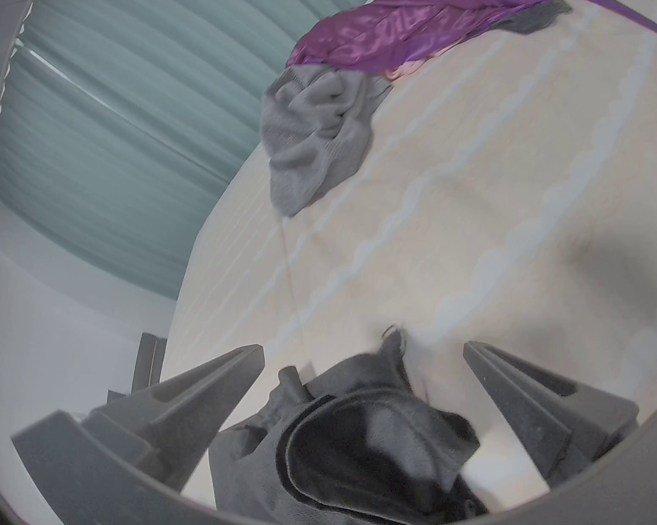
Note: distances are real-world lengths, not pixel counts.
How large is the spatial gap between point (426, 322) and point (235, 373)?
0.308 ft

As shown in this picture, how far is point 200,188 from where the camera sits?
1451mm

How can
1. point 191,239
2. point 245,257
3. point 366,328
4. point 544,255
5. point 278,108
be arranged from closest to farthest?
1. point 544,255
2. point 366,328
3. point 278,108
4. point 245,257
5. point 191,239

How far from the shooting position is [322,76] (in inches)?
8.34

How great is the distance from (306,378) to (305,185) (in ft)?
0.626

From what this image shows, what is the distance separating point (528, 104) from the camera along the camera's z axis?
0.297 ft

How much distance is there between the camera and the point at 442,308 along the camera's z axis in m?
0.106

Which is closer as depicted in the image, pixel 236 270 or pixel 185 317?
pixel 236 270

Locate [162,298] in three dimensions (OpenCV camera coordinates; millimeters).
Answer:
(-1830, 430, 2148)

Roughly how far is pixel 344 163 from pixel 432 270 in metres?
0.143

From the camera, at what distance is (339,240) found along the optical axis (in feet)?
0.633

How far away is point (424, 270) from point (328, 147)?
0.484 feet

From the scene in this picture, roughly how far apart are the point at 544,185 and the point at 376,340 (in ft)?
0.434

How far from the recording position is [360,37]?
206mm

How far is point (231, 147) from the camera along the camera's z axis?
1.290m

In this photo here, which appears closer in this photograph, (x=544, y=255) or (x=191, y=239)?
(x=544, y=255)

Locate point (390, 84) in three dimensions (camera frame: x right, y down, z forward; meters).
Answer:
(0.078, -0.238, 0.231)

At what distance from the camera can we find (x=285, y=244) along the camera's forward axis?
0.273 meters

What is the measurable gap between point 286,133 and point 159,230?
6.440 ft

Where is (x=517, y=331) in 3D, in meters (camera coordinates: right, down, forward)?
(0.082, 0.033, 0.074)

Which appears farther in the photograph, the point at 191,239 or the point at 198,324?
the point at 191,239

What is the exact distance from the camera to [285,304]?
22.1cm

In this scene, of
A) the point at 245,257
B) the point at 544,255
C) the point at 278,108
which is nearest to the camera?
the point at 544,255
